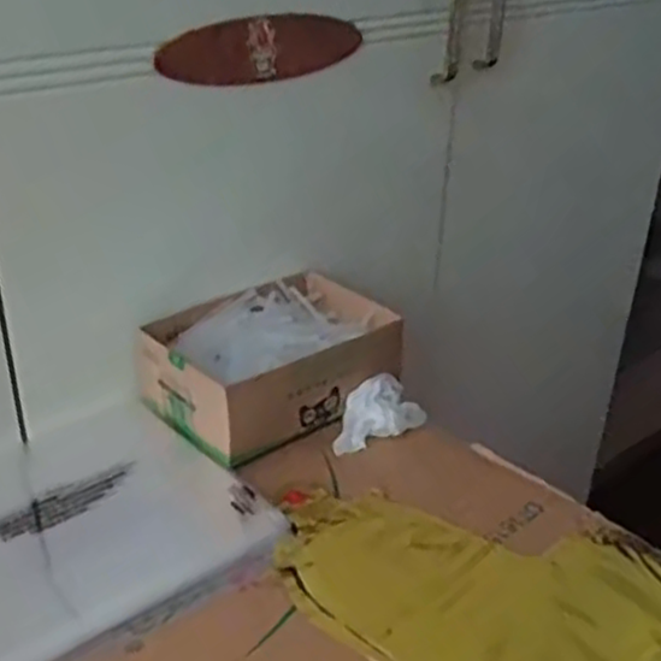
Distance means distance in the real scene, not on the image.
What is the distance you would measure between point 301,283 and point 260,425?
18.5 centimetres

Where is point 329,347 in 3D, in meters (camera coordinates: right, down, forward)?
(-0.001, 0.013, 0.668)

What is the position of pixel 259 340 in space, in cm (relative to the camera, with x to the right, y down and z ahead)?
(-5.7, 0.8, 67.5)

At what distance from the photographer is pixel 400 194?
0.924 metres

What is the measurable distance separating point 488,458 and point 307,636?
8.65 inches

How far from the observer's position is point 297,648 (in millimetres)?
491

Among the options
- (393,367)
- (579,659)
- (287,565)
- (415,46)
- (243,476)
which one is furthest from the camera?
(415,46)

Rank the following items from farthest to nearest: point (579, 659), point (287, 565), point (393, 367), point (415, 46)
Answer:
1. point (415, 46)
2. point (393, 367)
3. point (287, 565)
4. point (579, 659)

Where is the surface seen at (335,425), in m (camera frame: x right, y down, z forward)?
(0.004, 0.076, 0.679)

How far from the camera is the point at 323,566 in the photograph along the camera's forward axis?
0.543 meters

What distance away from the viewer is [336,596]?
0.523m

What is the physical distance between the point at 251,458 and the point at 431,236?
40.2cm

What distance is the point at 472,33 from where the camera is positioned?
32.63 inches

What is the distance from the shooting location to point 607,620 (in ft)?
1.638

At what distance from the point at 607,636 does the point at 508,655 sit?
6.0cm

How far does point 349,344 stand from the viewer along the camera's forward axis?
676 mm

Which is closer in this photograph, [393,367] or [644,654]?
[644,654]

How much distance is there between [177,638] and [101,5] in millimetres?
704

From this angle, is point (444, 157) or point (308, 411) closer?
point (308, 411)

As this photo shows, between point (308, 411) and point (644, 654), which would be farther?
point (308, 411)

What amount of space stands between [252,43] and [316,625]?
421 mm

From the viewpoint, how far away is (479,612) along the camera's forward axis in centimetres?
50.4

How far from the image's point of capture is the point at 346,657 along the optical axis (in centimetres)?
48.7
